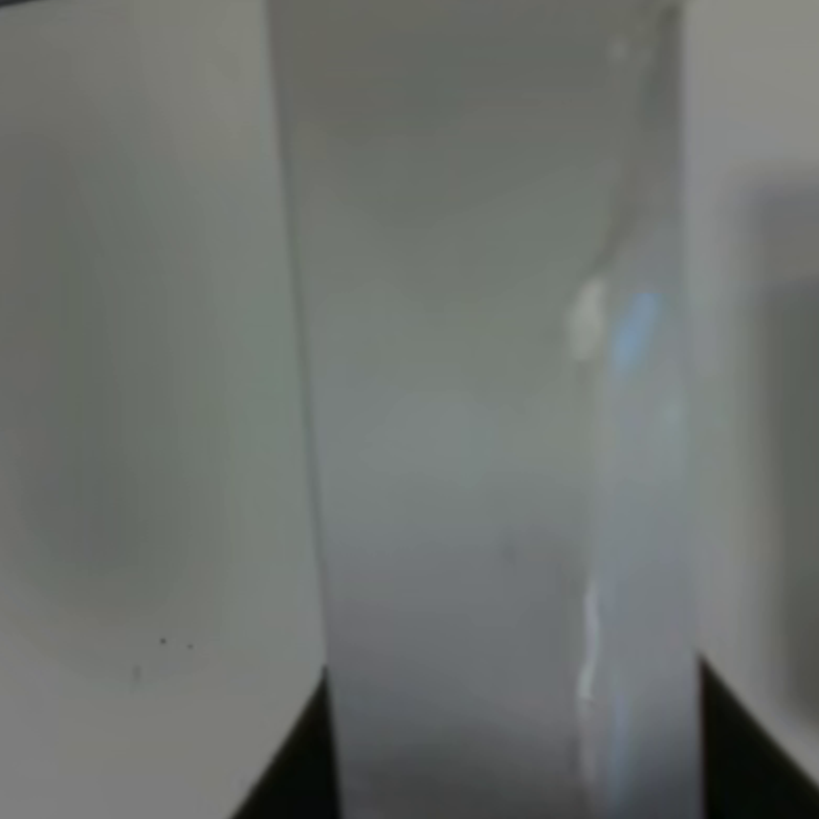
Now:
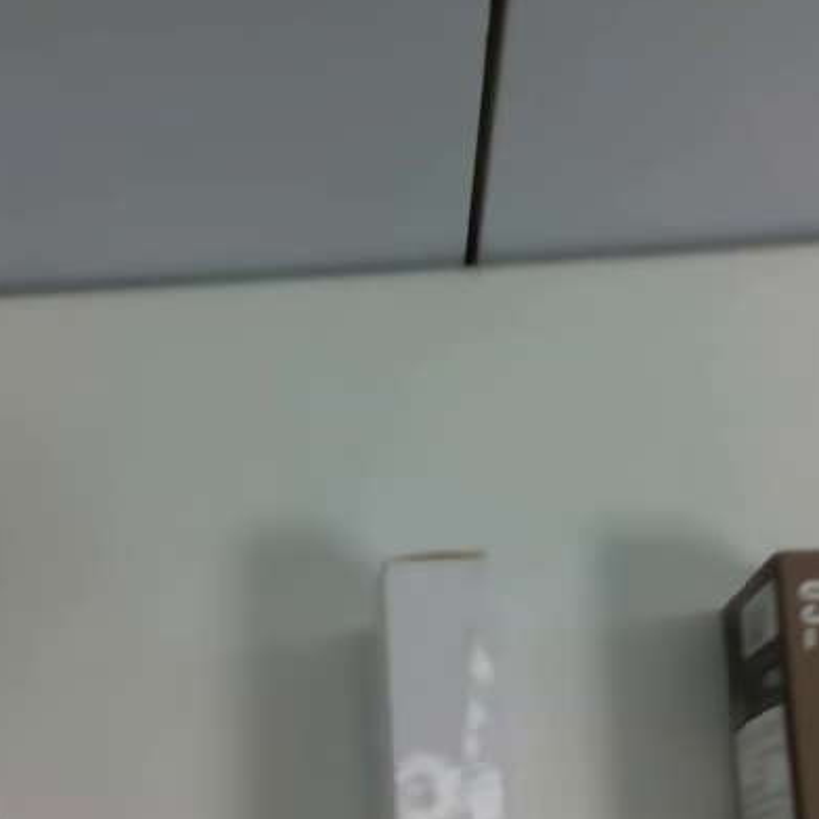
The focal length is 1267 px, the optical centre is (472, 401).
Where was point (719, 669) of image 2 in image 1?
out of view
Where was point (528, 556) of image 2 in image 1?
[671, 220]
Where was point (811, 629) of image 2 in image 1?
out of view
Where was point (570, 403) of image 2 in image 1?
[712, 37]
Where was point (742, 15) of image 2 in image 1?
out of view
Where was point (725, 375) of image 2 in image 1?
out of view
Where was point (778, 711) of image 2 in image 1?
out of view
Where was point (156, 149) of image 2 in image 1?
out of view
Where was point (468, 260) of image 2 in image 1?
out of view
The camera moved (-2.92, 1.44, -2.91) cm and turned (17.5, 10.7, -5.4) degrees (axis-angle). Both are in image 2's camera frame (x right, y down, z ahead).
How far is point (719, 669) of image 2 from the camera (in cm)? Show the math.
In image 1: out of view, so can't triangulate
Depth ≈ 37.4 cm
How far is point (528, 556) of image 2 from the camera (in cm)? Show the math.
In image 1: (671, 220)
Lens distortion: small
Without the rotation = (671, 220) rotated by (-17.5, -10.7, 5.4) degrees = (429, 619)
Shift in x = 429 - 528 = -99 px
Pixels from centre = 429 - 472 = -43 px
Depth = (focal length * move right - pixels from centre * move ahead) / shift = (1267 * (-2.92) - (-43) * (-2.91)) / (-99) = (-3699.64 - 125.13) / (-99) = -3824.77 / (-99) = 38.6 cm
